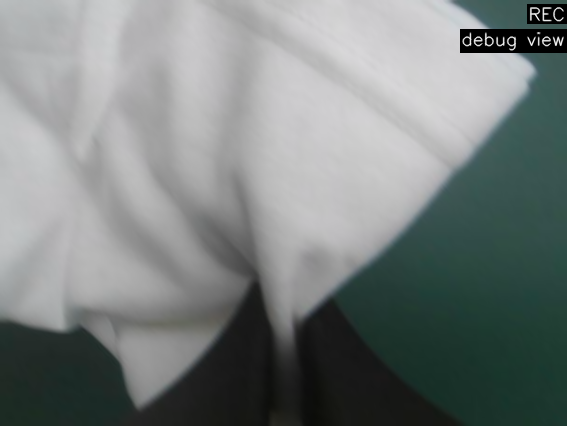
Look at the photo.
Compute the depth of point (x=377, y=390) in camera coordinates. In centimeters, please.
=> 7.4 centimetres
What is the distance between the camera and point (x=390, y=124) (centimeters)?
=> 13.1 centimetres
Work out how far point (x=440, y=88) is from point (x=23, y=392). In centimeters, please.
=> 21.8 centimetres
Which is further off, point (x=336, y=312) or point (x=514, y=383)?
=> point (x=514, y=383)
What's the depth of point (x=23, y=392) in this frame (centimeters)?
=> 21.6 centimetres
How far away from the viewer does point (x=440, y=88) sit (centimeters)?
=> 13.2 centimetres
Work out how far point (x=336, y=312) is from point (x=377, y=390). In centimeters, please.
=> 2.8 centimetres
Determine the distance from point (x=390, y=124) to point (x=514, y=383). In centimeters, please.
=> 14.6 centimetres
